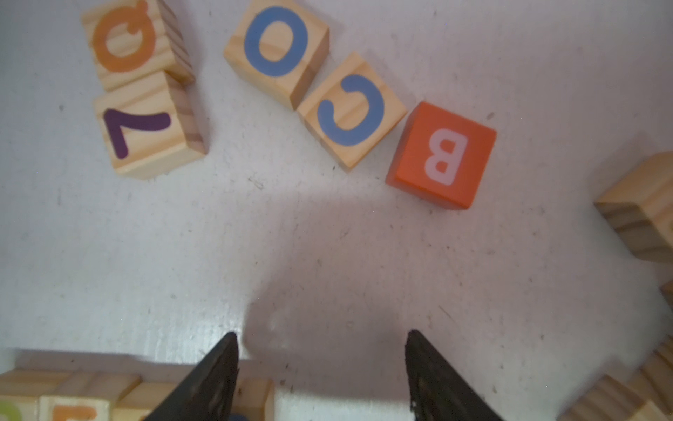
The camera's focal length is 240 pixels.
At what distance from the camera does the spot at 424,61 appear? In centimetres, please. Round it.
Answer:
10
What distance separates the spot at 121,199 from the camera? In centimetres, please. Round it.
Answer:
11
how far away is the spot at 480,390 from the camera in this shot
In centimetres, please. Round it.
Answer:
10
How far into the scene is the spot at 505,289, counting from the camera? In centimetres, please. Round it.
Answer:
10
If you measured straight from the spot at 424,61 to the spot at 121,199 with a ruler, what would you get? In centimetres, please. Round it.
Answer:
15
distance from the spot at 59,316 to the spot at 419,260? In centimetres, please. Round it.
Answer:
16
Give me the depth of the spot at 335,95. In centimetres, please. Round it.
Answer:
9
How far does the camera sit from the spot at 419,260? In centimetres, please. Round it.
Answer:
10
